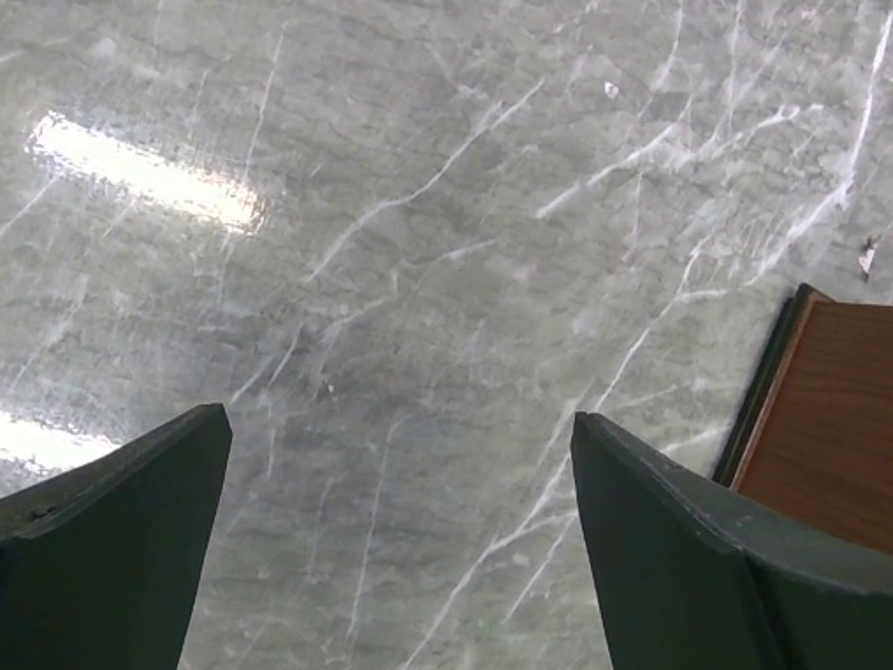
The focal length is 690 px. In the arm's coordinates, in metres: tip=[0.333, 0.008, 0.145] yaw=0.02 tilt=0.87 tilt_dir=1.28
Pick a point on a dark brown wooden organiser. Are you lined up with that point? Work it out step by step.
Dark brown wooden organiser: pixel (860, 438)
Spot straight below the gripper: (300, 364)
Gap right in the picture ≈ 0.219 m
Gap up in the picture ≈ -0.029 m
Picture right, in the arm's axes = (cos(yaw), sin(yaw)) = (cos(0.02), sin(0.02)) = (1.000, 0.020)
Picture up, in the arm's axes = (-sin(yaw), cos(yaw)) = (-0.020, 1.000)
Move = gap right * picture right + gap up * picture up = 0.219 * (1.000, 0.020) + (-0.029) * (-0.020, 1.000) = (0.220, -0.025) m
New position = tip + move = (0.333, 0.008) + (0.220, -0.025) = (0.553, -0.017) m
Distance to move = sqrt(0.220^2 + (-0.025)^2) = 0.221 m
Lined up (within 0.02 m)? 0.221 >= 0.02, so no
